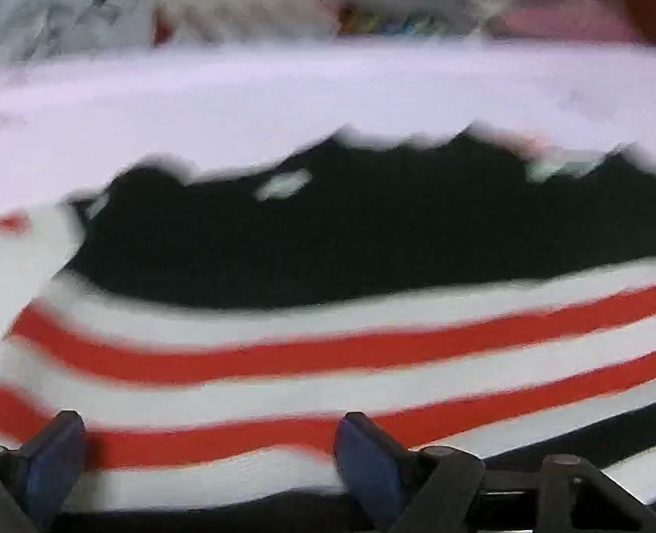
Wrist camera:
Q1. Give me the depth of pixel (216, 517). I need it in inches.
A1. about 6.1 in

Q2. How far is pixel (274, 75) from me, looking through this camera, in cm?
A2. about 45.2 cm

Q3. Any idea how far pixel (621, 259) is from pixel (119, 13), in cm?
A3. about 130.0 cm

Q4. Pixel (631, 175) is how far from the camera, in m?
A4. about 0.365 m

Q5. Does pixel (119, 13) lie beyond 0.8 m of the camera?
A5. yep

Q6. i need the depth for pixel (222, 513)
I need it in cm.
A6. about 15.6 cm

